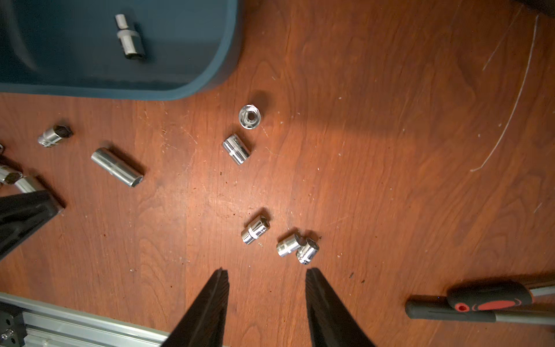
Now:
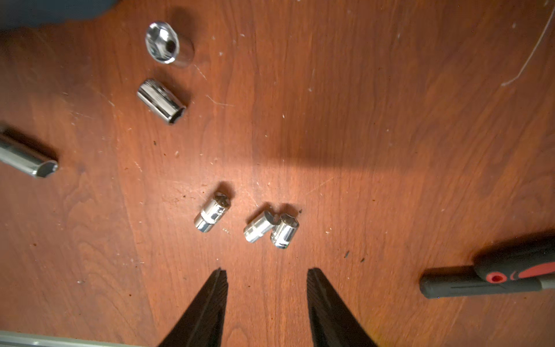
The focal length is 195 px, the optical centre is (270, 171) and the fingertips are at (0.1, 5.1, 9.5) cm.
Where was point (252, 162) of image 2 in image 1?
[290, 197]
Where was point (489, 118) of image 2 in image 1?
[462, 191]
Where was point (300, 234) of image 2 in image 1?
[318, 255]
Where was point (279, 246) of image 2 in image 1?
[302, 262]
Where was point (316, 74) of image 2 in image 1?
[345, 145]
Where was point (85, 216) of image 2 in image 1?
[153, 219]
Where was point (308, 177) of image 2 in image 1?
[330, 213]
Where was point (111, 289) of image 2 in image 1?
[156, 280]
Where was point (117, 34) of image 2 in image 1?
[212, 100]
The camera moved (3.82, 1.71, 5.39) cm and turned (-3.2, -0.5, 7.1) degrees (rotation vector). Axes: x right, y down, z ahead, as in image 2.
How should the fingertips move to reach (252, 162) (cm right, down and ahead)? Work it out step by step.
In image 1: (290, 197)
Lens distortion: small
Corrected for the turn = (290, 197) rotated by (3.2, 0.5, -7.1) degrees = (294, 183)
Parallax in x = 294 - 252 = 42 px
Pixels from centre = 294 - 270 = 24 px
Depth = (focal length * move right - pixels from centre * move ahead) / parallax = (195 * 3.82 - 24 * 5.39) / 42 = (744.9 - 129.36) / 42 = 615.54 / 42 = 14.7 cm
Right of the camera = (x - centre x) * depth / focal length = (252 - 270) * 14.7 / 195 = -1.4 cm
Down from the camera = (y - centre y) * depth / focal length = (162 - 171) * 14.7 / 195 = -0.7 cm
Offset = (right, down, depth) - fingertips = (-1.4, -0.7, 14.7) - (0.1, 5.1, 9.5) = (-1.5, -5.8, 5.2) cm
Is that point where the fingertips would close? no
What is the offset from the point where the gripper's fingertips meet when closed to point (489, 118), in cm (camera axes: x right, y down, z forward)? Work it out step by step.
In image 1: (462, 191)
Lens distortion: small, but non-square pixels can throw off triangulation
Depth by eye ~ 13.1 cm
Right of the camera ~ 14.8 cm
Down from the camera ~ -3.3 cm
Offset = (right, down, depth) - fingertips = (14.8, -3.3, 13.1) - (0.1, 5.1, 9.5) = (14.7, -8.4, 3.6) cm
Is that point where the fingertips would close? no
